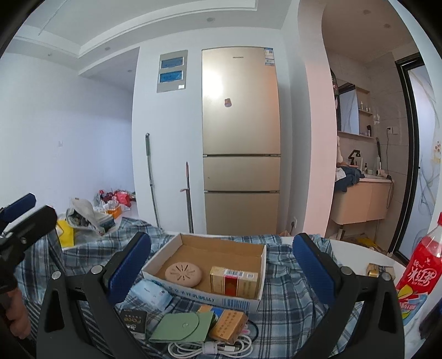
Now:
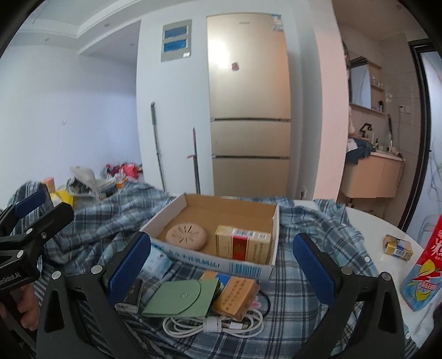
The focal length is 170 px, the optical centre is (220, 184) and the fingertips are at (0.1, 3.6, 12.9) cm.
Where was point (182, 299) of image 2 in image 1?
[183, 327]
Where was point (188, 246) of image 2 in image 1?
[186, 283]
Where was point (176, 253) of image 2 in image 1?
[176, 289]
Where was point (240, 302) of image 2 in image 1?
[232, 329]
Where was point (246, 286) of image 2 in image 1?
[237, 317]
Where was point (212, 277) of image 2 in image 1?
[208, 310]
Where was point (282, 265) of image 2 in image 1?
[269, 298]
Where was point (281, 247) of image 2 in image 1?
[268, 282]
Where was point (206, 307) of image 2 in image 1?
[205, 334]
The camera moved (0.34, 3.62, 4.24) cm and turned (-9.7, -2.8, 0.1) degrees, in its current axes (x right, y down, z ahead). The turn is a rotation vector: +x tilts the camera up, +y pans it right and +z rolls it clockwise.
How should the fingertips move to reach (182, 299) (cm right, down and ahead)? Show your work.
In image 1: (183, 327)
Lens distortion: too large to triangulate
Depth by eye ≈ 16.8 cm
Right of the camera ≈ -4.6 cm
Down from the camera ≈ 13.9 cm
From the fingertips = (right, down, depth) − fingertips = (-4.6, 13.9, 16.8) − (0.1, 3.6, 12.9) = (-4.7, 10.3, 3.9) cm
Between the fingers? no
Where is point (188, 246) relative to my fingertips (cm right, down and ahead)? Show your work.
In image 1: (186, 283)
Lens distortion: too large to triangulate
Depth by eye ≈ 28.6 cm
Right of the camera ≈ -5.6 cm
Down from the camera ≈ 11.0 cm
From the fingertips = (right, down, depth) − fingertips = (-5.6, 11.0, 28.6) − (0.1, 3.6, 12.9) = (-5.7, 7.4, 15.7) cm
Between the fingers? no
